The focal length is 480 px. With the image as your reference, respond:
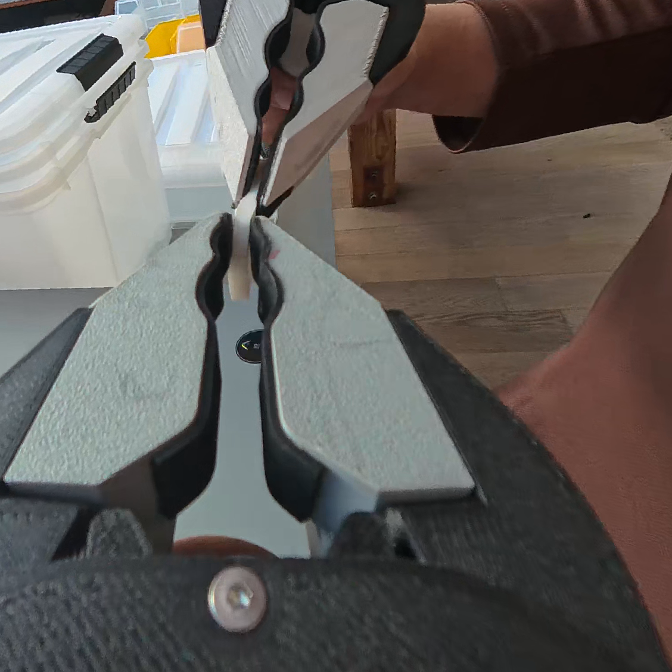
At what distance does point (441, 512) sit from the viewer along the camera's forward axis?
0.07m

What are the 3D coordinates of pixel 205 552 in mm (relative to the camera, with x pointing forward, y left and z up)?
(287, 79, -121)

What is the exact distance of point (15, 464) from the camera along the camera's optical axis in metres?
0.06

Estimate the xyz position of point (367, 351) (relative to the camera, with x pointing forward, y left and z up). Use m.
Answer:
(0.089, -0.004, -0.002)

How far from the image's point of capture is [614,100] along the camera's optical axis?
29.3 centimetres

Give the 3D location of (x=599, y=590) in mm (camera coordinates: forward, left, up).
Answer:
(66, -28, -27)

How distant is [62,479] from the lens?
6.2 cm

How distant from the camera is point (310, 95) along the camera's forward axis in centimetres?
15.6

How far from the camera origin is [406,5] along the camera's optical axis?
0.587 ft

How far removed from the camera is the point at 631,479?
0.24m

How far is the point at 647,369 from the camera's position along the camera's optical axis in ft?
0.76

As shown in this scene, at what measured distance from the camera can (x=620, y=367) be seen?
249 mm
